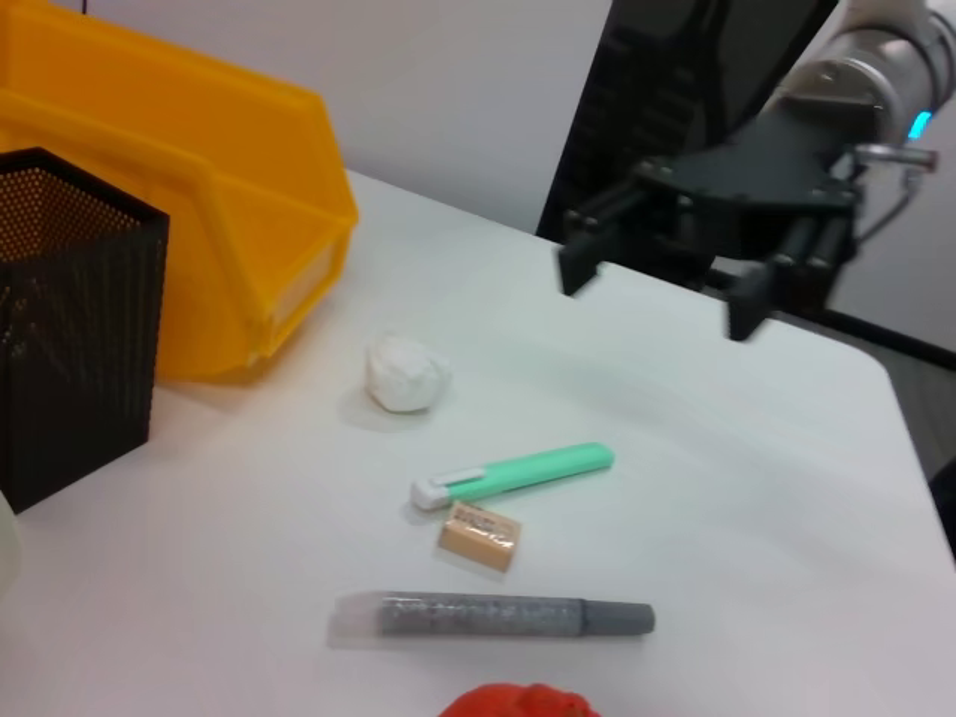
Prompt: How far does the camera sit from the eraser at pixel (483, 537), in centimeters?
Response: 38.6cm

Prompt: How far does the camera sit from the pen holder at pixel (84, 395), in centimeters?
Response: 34.7cm

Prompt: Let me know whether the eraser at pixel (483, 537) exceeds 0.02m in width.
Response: yes

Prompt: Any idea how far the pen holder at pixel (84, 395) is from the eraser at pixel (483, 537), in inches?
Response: 6.6in

